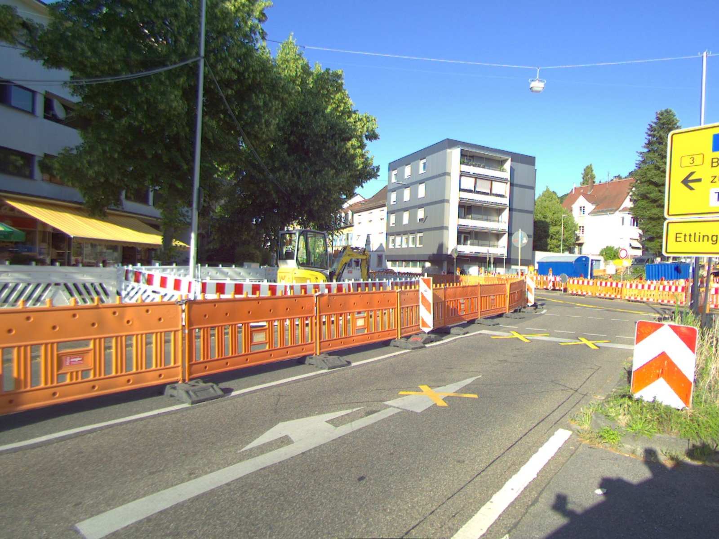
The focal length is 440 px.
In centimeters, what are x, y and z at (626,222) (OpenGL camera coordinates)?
(3937, 676, -6271)

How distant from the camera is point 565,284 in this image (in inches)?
1204

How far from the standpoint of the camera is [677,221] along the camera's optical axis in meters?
5.90

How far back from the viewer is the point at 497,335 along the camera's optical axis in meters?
9.51

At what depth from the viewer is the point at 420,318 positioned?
930 cm

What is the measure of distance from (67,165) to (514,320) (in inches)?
470

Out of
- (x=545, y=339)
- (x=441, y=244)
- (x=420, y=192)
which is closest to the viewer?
(x=545, y=339)

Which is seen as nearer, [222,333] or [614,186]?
[222,333]

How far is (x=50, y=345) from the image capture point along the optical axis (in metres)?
4.44

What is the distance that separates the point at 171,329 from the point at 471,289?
854cm

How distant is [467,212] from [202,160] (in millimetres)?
39038

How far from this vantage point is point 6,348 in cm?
416

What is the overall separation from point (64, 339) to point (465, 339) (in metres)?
6.70

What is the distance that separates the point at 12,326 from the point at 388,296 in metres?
5.64

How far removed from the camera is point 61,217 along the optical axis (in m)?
18.9

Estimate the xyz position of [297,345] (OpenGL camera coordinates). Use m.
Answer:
(-0.93, -1.11, -6.81)

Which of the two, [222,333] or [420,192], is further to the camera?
[420,192]

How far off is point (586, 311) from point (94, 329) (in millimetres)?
14057

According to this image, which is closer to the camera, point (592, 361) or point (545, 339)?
point (592, 361)

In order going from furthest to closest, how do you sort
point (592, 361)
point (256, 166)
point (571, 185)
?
point (571, 185) > point (256, 166) > point (592, 361)

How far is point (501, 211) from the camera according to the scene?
48.6m

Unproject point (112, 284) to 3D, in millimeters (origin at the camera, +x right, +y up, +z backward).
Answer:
(-5544, -338, -10399)

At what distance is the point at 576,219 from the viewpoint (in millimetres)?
68138
